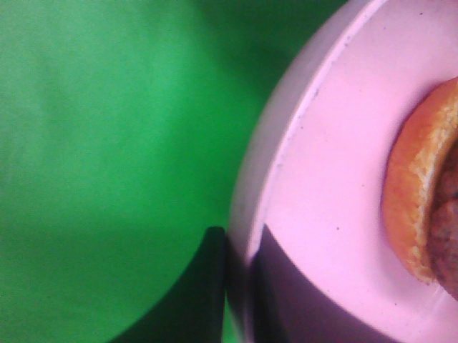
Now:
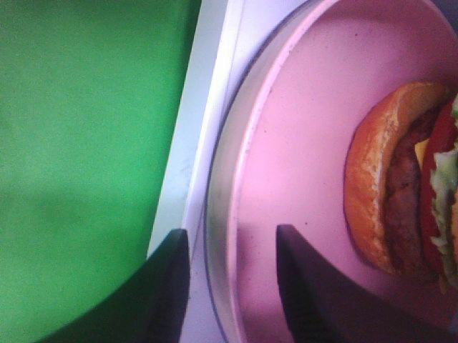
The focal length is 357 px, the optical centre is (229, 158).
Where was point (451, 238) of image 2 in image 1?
out of view
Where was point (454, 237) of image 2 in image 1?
out of view
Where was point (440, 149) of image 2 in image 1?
out of view
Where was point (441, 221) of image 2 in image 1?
out of view
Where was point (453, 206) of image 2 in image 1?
out of view
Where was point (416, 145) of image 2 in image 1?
out of view
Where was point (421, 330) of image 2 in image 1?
on the gripper
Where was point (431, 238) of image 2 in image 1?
out of view
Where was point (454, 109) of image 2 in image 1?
out of view
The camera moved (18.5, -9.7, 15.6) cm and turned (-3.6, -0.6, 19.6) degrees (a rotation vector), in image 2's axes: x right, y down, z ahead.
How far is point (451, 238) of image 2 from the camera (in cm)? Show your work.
Match in image 1: out of view, so can't triangulate
Estimated depth ≈ 16.8 cm
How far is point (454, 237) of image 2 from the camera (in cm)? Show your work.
Match in image 1: out of view, so can't triangulate
Estimated depth ≈ 16.5 cm
